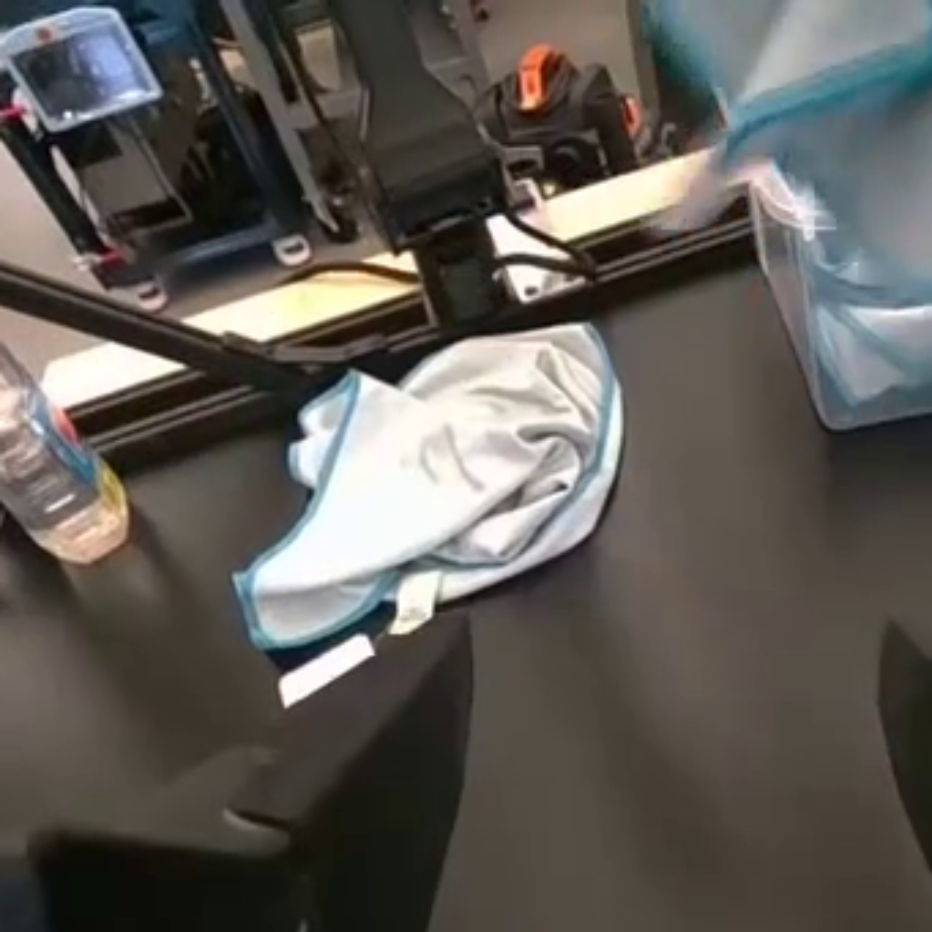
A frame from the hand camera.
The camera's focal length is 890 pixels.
Question: How much farther forward along the gripper's pointing direction is the white paper-like tag at <416, 597> than the fingertips? Measure in centimetres.
Answer: 32.1 cm.

Question: Horizontal alignment with the white paper-like tag at <416, 597> requires moving which way, left or right?
Answer: Left.

